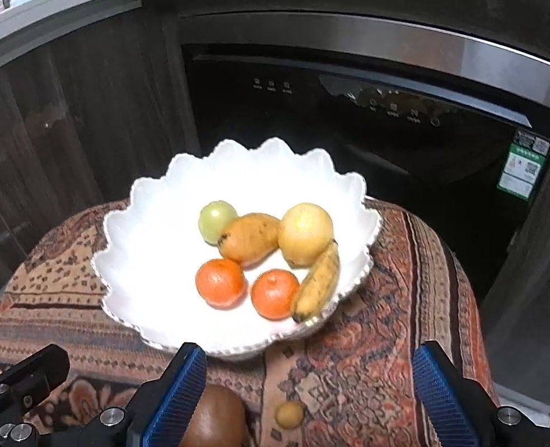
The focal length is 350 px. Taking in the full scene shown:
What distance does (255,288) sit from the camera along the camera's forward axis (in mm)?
307

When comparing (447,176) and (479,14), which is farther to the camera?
(447,176)

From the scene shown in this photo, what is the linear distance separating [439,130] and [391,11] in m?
0.157

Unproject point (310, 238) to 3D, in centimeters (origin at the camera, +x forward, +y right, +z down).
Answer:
(33.2, 3.4, 1.5)

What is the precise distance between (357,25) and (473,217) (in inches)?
11.57

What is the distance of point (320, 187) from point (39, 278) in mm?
395

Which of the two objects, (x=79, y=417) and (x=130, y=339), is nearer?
(x=79, y=417)

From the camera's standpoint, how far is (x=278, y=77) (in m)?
0.480

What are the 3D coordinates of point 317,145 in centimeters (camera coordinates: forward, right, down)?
(51.9, 6.3, -12.0)

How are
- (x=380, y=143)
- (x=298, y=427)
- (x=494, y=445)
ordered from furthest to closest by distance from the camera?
1. (x=380, y=143)
2. (x=298, y=427)
3. (x=494, y=445)

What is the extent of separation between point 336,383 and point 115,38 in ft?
1.968

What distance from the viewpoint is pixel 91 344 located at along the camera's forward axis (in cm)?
31.3

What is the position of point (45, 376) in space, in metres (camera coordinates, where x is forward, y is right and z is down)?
(0.112, -0.099, 0.061)

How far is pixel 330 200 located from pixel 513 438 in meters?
0.339

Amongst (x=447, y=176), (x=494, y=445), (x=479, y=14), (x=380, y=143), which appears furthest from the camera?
(x=380, y=143)

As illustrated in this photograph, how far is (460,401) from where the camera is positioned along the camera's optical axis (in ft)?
0.232

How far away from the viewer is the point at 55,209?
512 millimetres

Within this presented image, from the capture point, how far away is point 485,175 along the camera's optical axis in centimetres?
37.1

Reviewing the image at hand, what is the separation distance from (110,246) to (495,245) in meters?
0.490

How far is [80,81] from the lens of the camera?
468 mm

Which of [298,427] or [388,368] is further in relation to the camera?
[388,368]

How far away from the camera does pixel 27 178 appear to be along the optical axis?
17.62 inches

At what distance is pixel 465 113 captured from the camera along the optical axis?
34.3 centimetres
